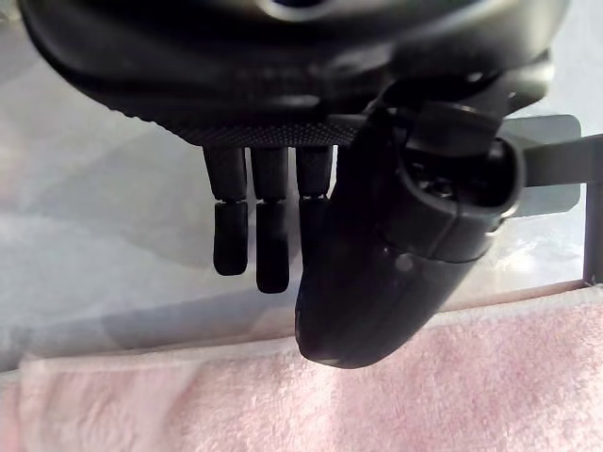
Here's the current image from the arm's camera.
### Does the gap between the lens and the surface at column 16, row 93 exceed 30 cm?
No

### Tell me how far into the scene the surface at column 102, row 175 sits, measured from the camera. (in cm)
About 17.4 cm

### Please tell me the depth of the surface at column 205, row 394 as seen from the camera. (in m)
About 0.134 m

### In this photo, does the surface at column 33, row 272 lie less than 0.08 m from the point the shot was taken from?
No

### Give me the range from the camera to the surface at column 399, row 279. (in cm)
About 5.3 cm

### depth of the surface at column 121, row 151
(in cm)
About 17.3 cm

